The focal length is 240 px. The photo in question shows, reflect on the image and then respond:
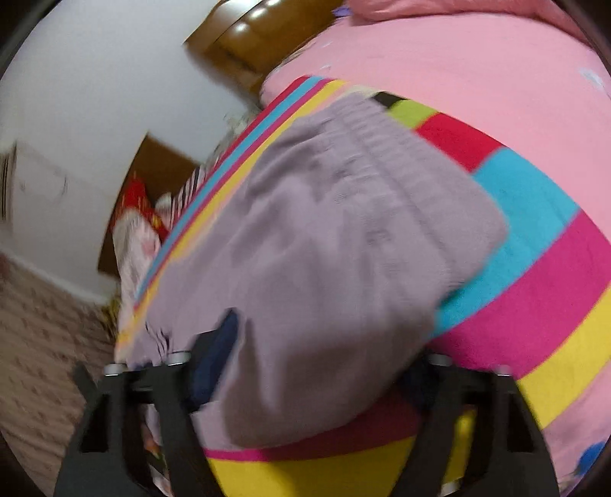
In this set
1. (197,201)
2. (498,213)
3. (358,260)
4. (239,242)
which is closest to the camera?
(498,213)

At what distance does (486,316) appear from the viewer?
3.24 inches

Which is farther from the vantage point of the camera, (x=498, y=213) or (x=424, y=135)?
(x=424, y=135)

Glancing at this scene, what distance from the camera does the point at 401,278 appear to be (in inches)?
3.49

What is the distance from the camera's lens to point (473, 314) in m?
0.087

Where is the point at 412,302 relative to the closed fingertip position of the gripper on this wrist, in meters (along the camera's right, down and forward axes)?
(0.039, -0.018, -0.047)

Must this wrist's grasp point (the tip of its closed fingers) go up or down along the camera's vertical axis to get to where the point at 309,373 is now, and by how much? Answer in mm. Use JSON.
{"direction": "down", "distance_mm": 22}

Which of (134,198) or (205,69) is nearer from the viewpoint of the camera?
(205,69)

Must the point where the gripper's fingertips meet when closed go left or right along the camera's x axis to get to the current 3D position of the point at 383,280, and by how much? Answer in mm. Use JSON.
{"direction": "right", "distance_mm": 31}

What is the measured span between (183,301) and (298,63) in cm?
100.3

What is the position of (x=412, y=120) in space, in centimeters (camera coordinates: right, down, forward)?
(8.5, -10.7, 15.4)

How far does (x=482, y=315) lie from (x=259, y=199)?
0.608 ft

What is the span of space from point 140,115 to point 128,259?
0.959m

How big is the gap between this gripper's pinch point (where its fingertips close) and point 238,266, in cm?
9.6

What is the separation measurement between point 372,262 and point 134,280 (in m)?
1.688

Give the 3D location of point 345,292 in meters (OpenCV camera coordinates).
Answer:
(0.018, 0.018, 0.105)

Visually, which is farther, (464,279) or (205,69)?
(205,69)

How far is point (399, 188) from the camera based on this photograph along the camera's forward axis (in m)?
0.105

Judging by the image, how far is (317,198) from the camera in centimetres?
14.2

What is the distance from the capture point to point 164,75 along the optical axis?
3.057 ft

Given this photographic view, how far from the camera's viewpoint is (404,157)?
11.1 cm

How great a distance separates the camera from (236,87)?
117.1 centimetres

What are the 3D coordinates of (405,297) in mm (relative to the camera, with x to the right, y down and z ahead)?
(38, 17, 85)

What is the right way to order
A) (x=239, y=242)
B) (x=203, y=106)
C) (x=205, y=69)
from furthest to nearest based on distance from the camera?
(x=203, y=106) > (x=205, y=69) > (x=239, y=242)

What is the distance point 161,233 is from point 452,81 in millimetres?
1481

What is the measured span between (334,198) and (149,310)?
0.395m

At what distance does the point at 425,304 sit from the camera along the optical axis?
0.079 m
